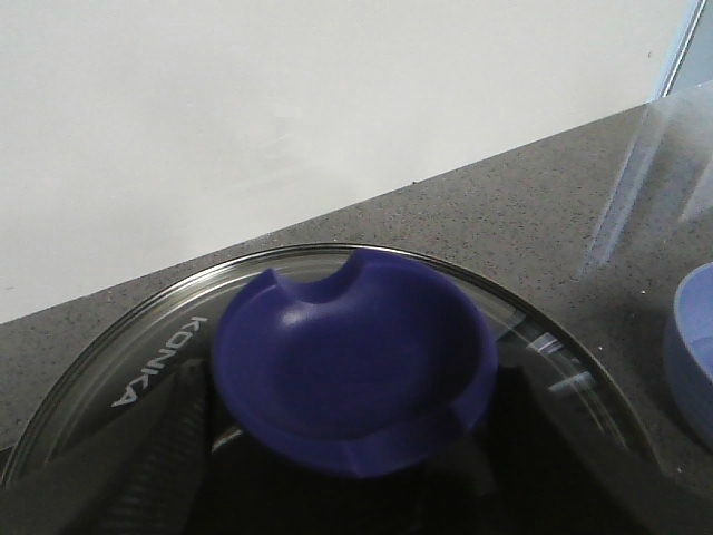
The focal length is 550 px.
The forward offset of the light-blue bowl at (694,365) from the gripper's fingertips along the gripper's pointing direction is 0.153 meters.
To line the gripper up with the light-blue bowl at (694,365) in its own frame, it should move 0.181 meters right and 0.090 meters down.
